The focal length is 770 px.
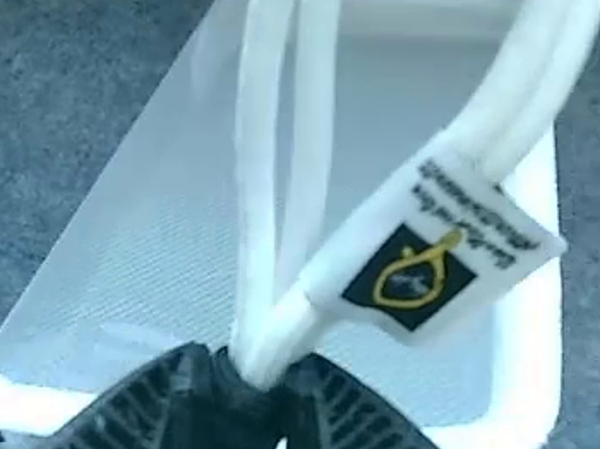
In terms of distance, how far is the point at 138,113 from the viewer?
32.6cm

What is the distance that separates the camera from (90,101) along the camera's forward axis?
0.334 metres

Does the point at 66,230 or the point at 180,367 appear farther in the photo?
the point at 66,230

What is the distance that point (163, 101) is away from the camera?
1.057 feet

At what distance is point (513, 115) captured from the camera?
0.294 feet

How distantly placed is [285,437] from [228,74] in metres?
0.219

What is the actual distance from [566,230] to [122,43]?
0.655 ft

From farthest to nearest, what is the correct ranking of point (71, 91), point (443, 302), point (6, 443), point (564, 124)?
point (71, 91) > point (564, 124) > point (6, 443) > point (443, 302)

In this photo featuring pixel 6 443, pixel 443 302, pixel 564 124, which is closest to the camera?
pixel 443 302

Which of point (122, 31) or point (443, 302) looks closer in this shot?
point (443, 302)

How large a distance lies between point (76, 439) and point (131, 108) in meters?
0.244

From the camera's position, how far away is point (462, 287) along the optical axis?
0.104 metres

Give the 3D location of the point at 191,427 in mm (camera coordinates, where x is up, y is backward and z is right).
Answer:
(-31, -117, -16)

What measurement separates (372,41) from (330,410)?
0.216 m

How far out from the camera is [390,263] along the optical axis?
0.103m

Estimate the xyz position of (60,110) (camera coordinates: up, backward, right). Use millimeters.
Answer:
(50, -337, -105)

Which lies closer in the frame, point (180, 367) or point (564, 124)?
point (180, 367)

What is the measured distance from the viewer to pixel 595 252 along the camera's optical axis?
264 millimetres

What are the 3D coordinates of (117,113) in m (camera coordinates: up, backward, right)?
(0.047, -0.329, -0.078)

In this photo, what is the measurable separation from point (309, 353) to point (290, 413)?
10 millimetres

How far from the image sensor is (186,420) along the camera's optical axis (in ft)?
0.377

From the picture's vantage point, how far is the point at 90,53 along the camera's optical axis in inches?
13.39

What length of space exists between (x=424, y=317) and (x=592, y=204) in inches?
7.13
